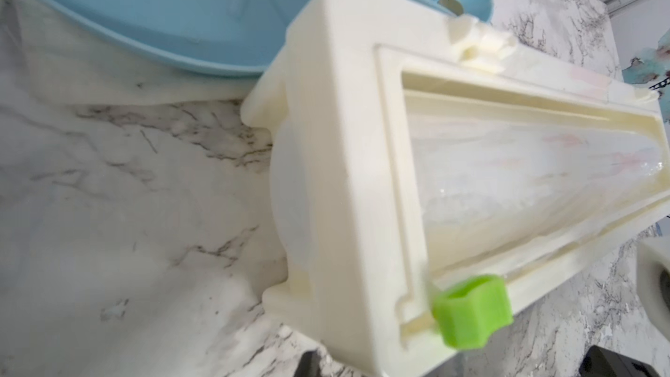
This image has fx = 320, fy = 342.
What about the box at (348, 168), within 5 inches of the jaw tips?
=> yes
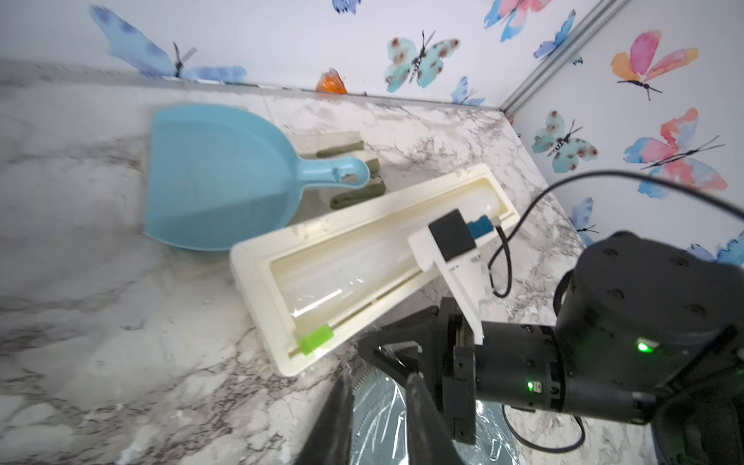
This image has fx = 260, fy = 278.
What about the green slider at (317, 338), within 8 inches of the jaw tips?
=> yes
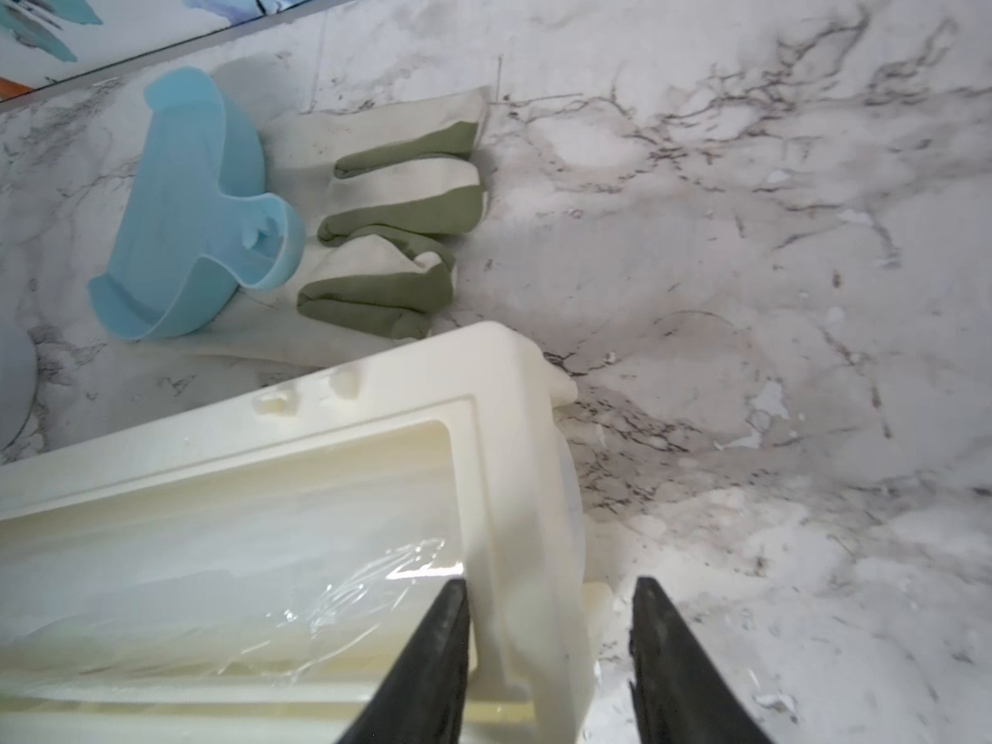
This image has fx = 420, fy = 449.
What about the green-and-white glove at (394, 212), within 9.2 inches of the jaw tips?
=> yes
